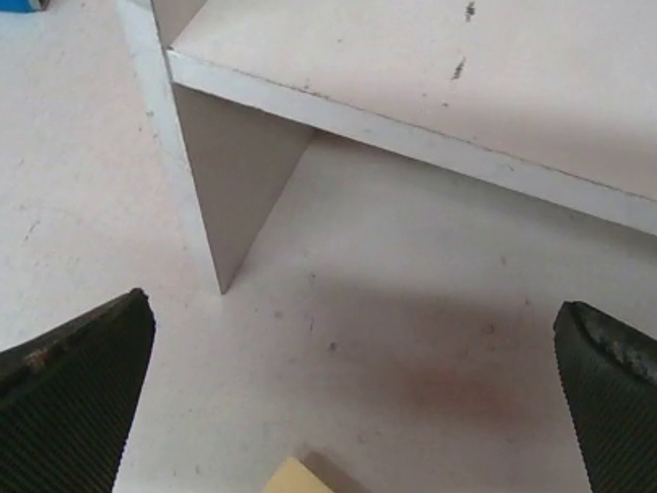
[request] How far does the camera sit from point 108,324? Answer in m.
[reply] around 0.127 m
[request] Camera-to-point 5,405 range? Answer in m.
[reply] around 0.092 m
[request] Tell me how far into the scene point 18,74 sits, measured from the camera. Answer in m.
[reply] around 0.331 m
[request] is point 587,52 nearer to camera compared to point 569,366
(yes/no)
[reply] no
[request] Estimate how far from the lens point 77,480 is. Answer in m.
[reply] around 0.114 m
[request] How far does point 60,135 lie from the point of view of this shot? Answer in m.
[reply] around 0.308 m
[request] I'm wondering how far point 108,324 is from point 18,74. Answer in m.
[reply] around 0.256 m
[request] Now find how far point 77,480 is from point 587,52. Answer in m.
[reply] around 0.152 m
